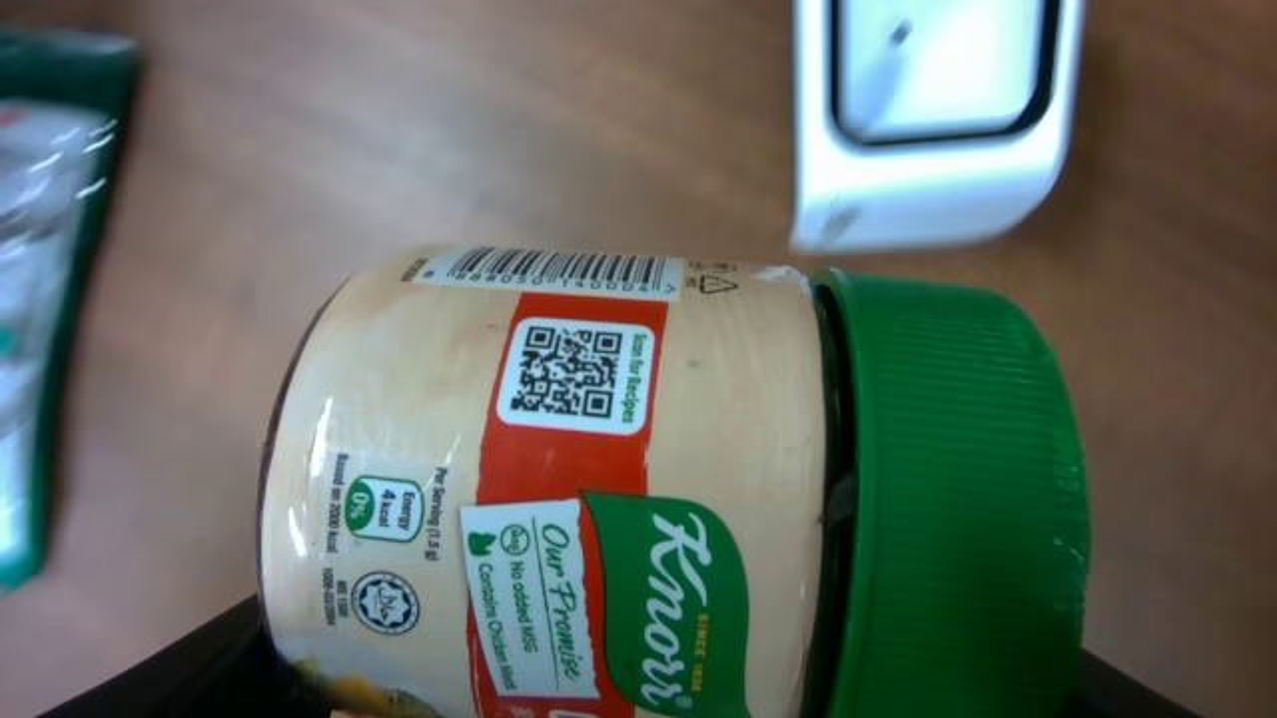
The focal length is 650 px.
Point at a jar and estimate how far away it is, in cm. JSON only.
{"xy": [671, 487], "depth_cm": 6.2}
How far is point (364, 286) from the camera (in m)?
0.077
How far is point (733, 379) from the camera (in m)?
0.066
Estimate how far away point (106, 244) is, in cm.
34.2
